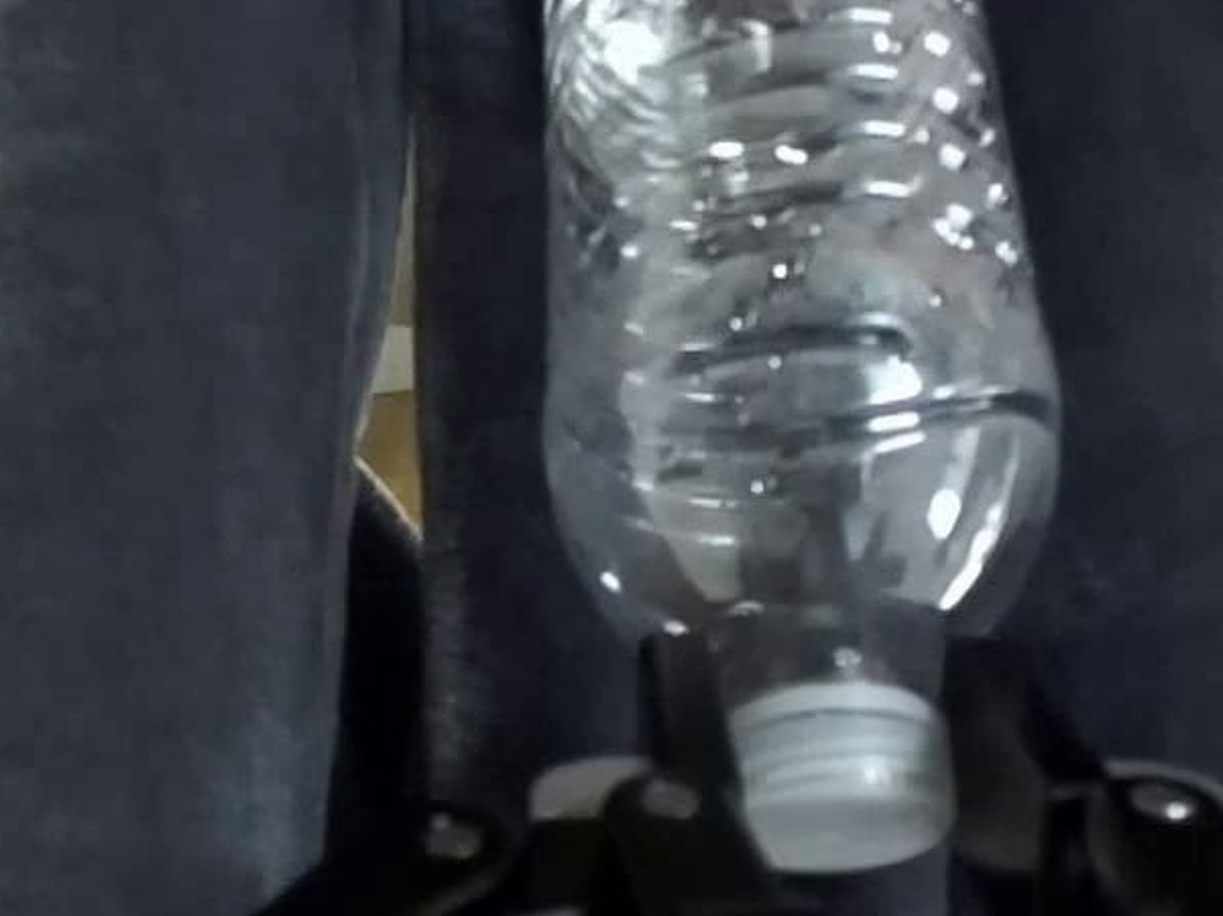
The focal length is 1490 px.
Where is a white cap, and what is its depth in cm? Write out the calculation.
Pixel: (841, 741)
Endpoints: (828, 683), (862, 867)
Size in pixels = √((862 − 828)² + (867 − 683)²) = 187 px
Physical size ≈ 2.0 cm
Depth = focal length × physical size / size in pixels = 1490 × 2.0 / 187 = 15.9 cm
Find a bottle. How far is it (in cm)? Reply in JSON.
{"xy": [796, 338], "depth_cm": 16.7}
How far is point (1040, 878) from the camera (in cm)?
13.6
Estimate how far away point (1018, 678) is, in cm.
15.1
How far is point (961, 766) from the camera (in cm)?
15.3
